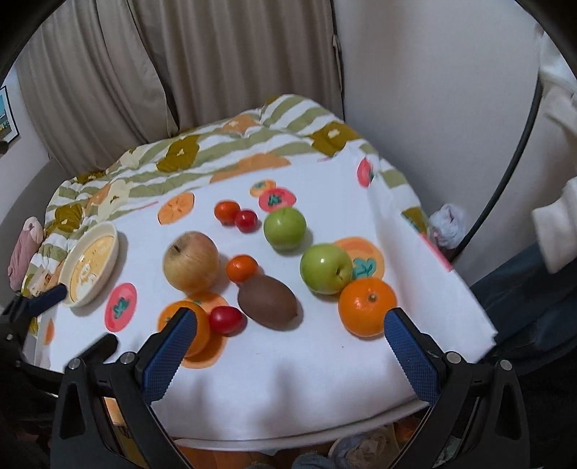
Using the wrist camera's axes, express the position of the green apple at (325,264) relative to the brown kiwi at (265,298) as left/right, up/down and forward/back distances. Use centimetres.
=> 5.7 cm right, 3.3 cm up, 0.2 cm forward
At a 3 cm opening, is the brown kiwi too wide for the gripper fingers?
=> yes
